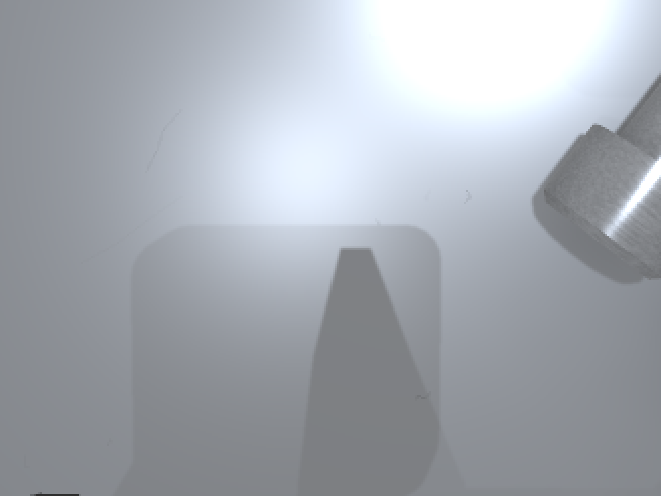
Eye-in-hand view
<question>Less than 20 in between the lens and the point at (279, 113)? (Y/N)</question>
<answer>Y</answer>
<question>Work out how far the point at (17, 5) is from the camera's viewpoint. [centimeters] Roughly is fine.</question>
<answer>21 cm</answer>
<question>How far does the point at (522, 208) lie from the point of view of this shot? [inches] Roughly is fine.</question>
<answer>8 in</answer>
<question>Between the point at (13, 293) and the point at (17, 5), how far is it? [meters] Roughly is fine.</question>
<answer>0.07 m</answer>
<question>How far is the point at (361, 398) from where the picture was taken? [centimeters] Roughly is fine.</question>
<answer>22 cm</answer>
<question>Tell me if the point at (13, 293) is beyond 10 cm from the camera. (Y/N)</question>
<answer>Y</answer>
